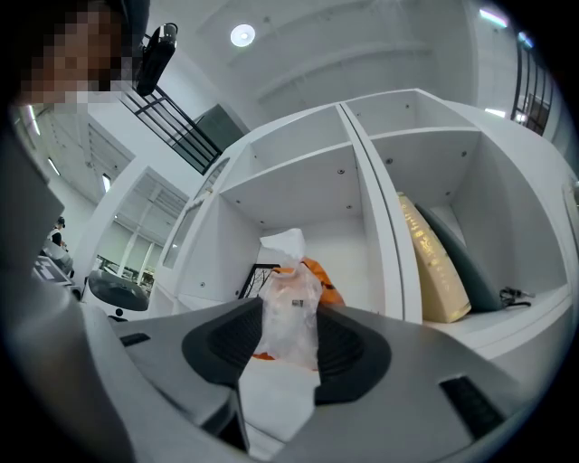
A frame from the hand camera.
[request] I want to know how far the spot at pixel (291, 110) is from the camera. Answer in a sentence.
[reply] The spot at pixel (291, 110) lies at roughly 2203 mm from the camera.
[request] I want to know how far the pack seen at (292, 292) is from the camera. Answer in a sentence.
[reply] The estimated depth of the pack seen at (292, 292) from the camera is 101 mm.
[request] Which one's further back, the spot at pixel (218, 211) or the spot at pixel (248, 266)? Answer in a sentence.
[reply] Of the spot at pixel (218, 211) and the spot at pixel (248, 266), the one sitting further away is the spot at pixel (248, 266).
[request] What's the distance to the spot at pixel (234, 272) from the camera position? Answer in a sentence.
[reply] The estimated depth of the spot at pixel (234, 272) from the camera is 395 mm.
